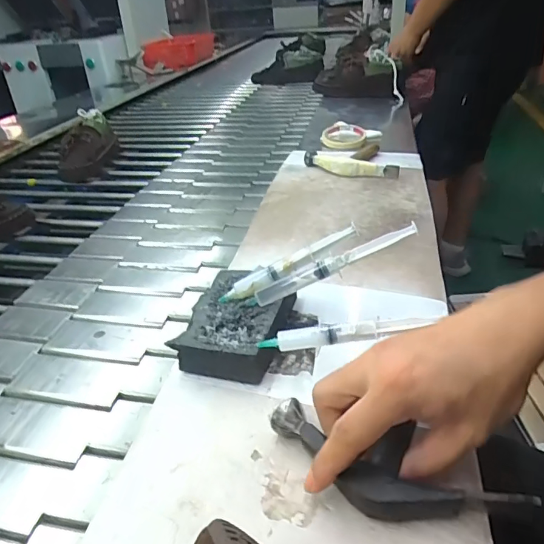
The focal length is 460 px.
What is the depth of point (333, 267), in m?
0.424
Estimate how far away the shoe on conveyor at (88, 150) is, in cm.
112.6
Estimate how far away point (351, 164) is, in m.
0.816
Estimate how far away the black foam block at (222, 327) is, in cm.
44.6
